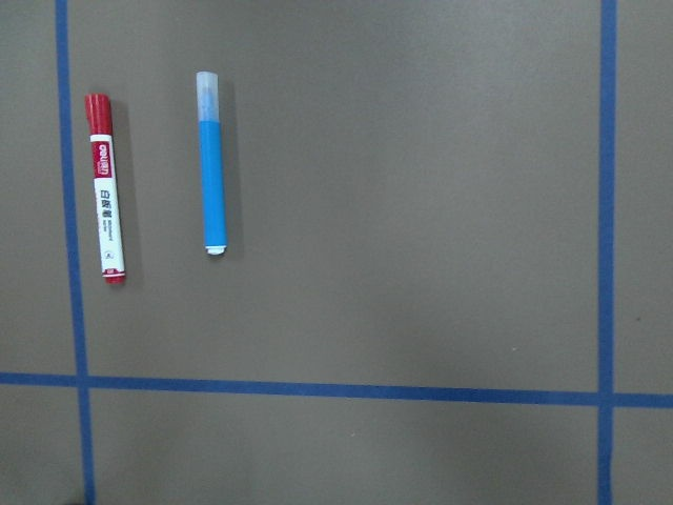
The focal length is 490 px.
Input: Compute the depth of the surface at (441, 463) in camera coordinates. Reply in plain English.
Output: Roughly 14 in from the viewpoint.
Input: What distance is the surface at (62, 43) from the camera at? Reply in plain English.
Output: Estimated at 15 in.
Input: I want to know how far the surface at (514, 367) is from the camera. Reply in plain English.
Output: Somewhere near 14 in.
